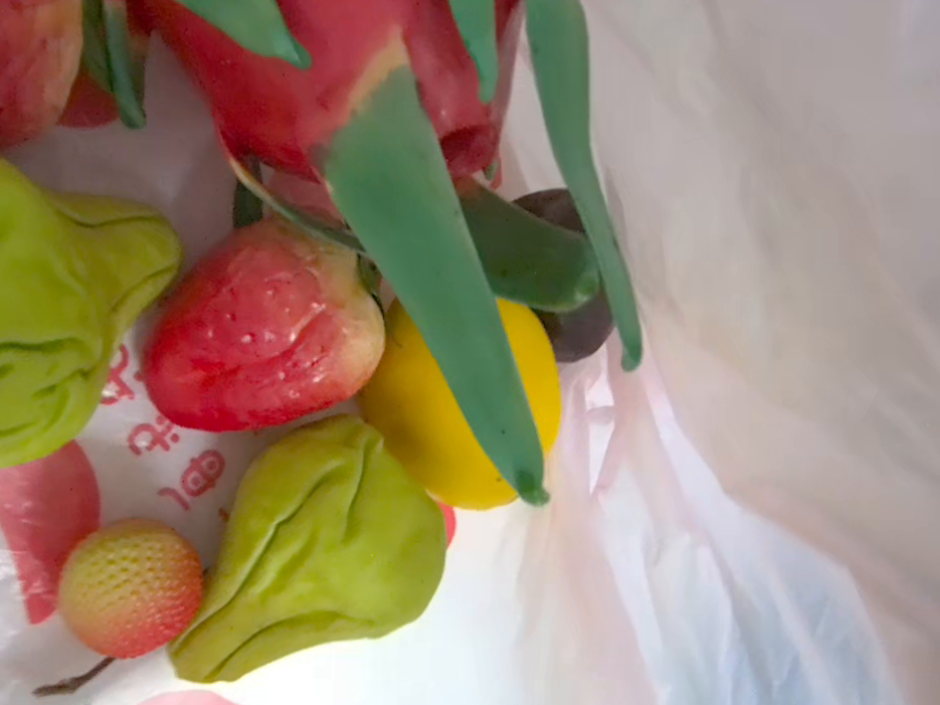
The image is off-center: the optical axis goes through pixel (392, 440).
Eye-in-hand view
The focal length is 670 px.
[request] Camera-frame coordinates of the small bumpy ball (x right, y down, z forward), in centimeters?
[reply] -7.1, 3.6, 18.1
